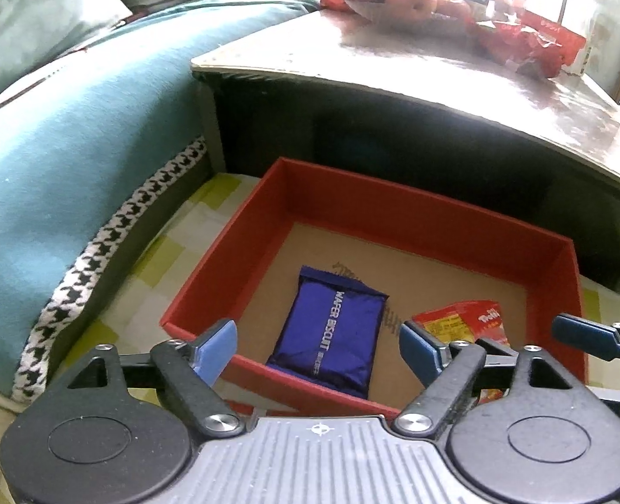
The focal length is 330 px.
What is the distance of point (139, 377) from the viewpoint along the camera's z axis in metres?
0.09

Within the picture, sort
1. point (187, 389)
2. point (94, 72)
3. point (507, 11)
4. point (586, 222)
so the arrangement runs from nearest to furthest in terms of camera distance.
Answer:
point (187, 389) → point (586, 222) → point (94, 72) → point (507, 11)

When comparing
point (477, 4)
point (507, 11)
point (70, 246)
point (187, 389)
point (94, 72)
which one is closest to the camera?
point (187, 389)

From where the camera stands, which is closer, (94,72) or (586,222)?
(586,222)

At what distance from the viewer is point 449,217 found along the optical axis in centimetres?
26.4

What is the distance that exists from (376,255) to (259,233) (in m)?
0.11

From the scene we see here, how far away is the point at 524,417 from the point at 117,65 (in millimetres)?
417

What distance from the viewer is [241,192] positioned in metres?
0.37

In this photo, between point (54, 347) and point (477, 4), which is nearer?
point (54, 347)

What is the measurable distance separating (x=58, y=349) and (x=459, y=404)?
29.4 cm

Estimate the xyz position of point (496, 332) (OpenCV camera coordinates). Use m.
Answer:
(0.146, 0.063, 0.221)

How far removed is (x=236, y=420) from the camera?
62 millimetres

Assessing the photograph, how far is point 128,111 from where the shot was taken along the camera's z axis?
0.797 feet

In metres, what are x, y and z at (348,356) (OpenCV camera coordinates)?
(0.028, 0.077, 0.232)

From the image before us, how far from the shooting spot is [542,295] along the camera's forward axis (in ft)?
0.82

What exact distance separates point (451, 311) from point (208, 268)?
0.639 ft

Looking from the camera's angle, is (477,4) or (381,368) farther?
(477,4)

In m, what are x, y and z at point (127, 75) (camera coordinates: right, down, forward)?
(-0.183, -0.174, 0.254)

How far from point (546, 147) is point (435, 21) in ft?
1.02

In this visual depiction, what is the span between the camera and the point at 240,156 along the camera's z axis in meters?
0.37

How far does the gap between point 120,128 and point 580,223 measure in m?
0.44

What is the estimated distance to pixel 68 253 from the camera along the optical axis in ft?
0.65

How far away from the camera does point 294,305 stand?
25.9cm
